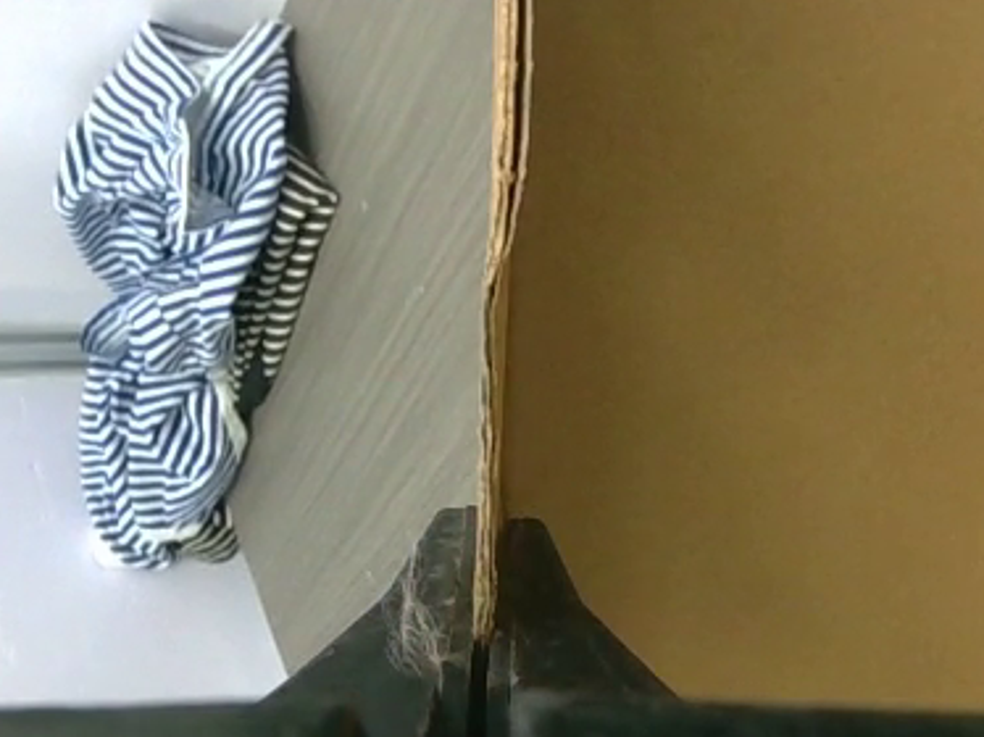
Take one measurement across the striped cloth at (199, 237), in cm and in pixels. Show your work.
True size ~ 35.6 cm
Edge pixels: (180, 32), (229, 556)
Size in pixels = sqrt((229 - 180)**2 + (556 - 32)**2) = 526 px
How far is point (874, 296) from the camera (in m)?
0.171
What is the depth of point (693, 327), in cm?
16.3
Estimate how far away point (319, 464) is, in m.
0.618
